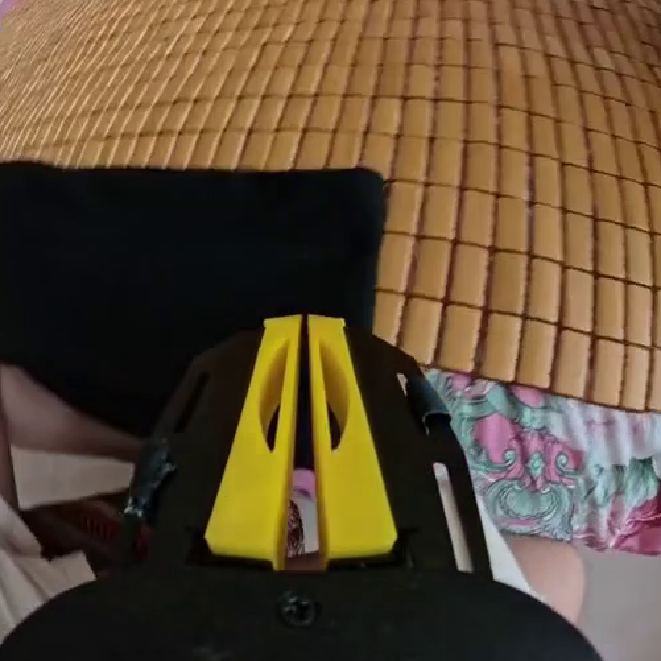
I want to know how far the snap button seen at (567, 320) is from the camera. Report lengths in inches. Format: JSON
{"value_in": null}
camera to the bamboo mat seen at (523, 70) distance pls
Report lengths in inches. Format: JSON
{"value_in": 9.7}
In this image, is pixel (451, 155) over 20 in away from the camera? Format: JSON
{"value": false}
